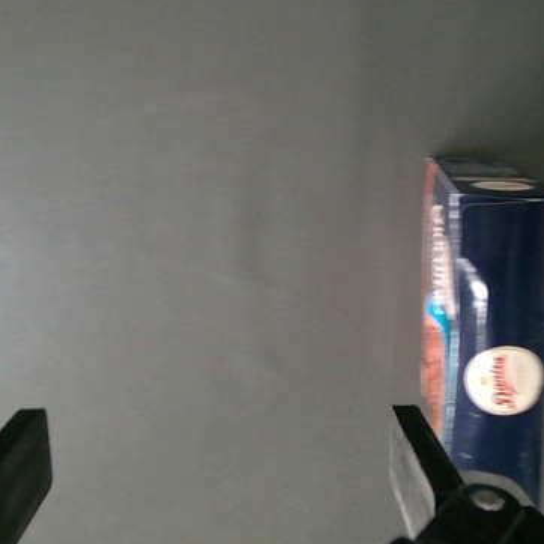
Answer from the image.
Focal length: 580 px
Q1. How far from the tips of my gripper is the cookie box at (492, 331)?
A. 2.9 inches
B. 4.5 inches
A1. B.

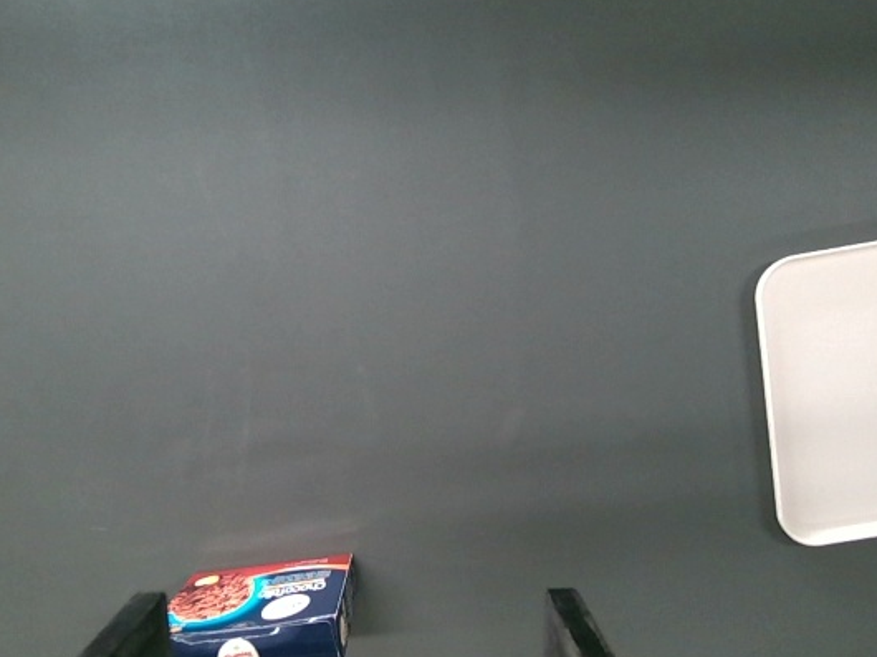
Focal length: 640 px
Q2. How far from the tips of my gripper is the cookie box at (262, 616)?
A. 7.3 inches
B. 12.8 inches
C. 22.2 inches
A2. B.

